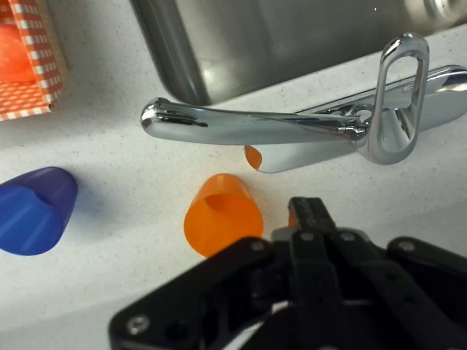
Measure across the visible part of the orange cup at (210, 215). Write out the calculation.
True span: about 7.7 cm
Opposite edges: (183, 226), (254, 199)
Span in pixels = sqrt((254 - 183)^2 + (226 - 199)^2) = 76 px
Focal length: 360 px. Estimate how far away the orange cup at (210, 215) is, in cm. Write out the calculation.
Distance from the camera = focal length * true span / span in pixels = 360 * 7.7 / 76 = 36.5 cm
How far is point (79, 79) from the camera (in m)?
0.365
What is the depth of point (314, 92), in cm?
37.9
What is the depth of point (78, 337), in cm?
49.6
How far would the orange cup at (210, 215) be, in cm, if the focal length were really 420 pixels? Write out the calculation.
Distance from the camera = focal length * true span / span in pixels = 420 * 7.7 / 76 = 42.6 cm
